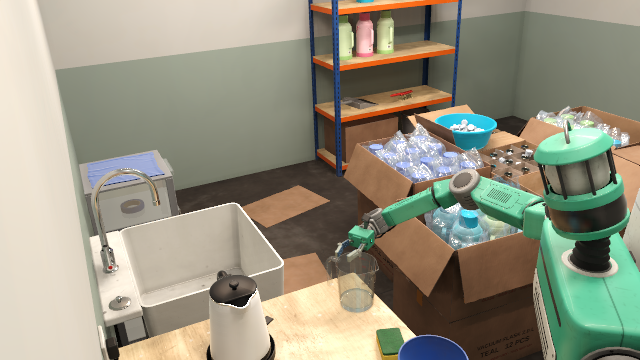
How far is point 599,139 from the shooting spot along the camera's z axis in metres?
0.929

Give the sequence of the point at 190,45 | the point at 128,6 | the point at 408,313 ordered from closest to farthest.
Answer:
1. the point at 408,313
2. the point at 128,6
3. the point at 190,45

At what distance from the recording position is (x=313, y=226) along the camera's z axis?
3.799m

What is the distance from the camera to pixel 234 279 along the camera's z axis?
135.6cm

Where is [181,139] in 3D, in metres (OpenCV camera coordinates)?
(-1.112, -0.325, 4.289)

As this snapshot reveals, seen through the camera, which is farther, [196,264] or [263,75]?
[263,75]

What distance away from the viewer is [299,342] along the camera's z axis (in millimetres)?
1459

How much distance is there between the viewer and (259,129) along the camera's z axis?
4.560m

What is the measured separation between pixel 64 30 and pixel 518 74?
432.8 cm

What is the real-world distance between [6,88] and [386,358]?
1095mm

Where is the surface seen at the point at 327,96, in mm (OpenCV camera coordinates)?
(66, -740, 4736)

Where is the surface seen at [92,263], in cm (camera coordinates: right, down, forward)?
(-81.7, 30.0, 191.9)

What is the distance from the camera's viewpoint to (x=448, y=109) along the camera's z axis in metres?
3.780

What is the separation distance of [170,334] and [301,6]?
3.377 meters

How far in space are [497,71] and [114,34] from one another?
146.17 inches

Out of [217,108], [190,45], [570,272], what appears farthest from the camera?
[217,108]

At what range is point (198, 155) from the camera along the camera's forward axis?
14.444 ft

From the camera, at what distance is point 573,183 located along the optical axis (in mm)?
953

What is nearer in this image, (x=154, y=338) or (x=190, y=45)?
(x=154, y=338)

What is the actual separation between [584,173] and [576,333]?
0.905 feet

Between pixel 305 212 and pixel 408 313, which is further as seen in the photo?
pixel 305 212

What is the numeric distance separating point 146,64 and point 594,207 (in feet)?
11.862

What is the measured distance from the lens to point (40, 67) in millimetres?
1522
